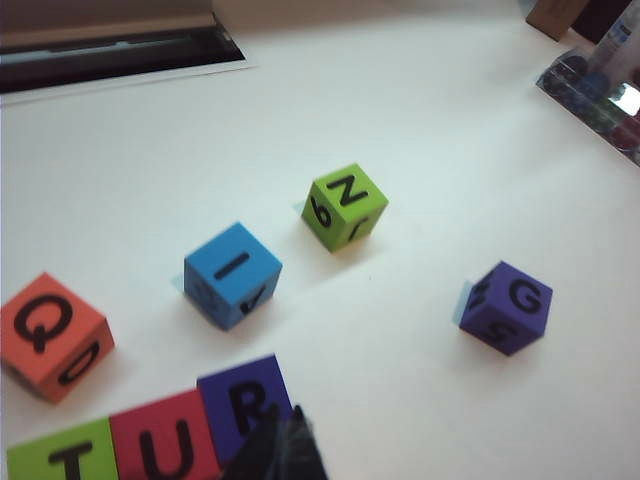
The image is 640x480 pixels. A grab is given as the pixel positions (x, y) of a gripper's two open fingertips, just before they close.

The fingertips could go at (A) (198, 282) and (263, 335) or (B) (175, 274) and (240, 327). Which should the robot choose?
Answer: B

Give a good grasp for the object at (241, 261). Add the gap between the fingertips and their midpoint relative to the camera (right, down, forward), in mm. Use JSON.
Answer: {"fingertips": [[183, 316], [273, 250]], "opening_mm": 89, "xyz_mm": [-75, 31, 352]}

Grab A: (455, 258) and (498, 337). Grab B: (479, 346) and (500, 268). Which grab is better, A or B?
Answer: B

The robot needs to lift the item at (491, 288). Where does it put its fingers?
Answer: [[458, 286], [541, 343]]

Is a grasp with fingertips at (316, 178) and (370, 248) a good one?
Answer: Yes

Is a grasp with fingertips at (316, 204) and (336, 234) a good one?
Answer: No

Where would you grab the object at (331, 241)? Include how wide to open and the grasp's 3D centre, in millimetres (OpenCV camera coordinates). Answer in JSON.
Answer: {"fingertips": [[298, 200], [383, 216]], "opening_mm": 82, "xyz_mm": [12, -30, 419]}

